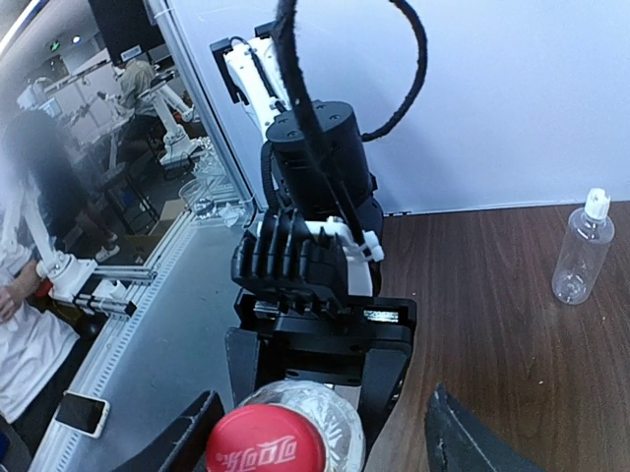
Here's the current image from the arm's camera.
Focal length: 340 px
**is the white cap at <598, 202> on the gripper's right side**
Yes.

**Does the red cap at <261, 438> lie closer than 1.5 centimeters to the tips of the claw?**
No.

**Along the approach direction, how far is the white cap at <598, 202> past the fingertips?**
About 23.5 centimeters.

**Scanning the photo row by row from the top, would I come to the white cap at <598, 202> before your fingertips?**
Yes.

